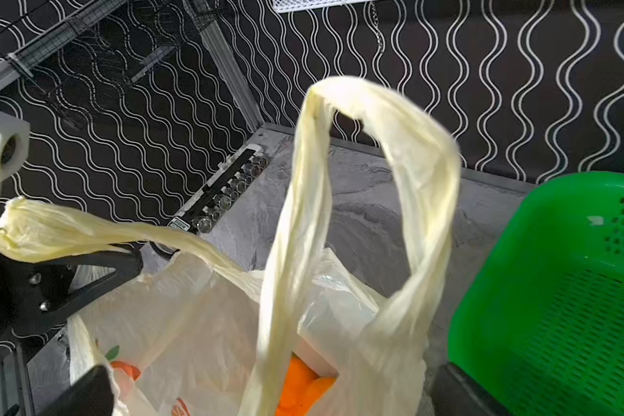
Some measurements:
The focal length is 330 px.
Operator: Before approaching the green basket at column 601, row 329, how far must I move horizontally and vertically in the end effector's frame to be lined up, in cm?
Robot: right: 32.5 centimeters; down: 16.6 centimeters
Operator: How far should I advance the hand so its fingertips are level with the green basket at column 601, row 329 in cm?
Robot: around 17.7 centimeters
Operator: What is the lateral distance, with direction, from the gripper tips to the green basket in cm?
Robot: right: 32.5 centimeters
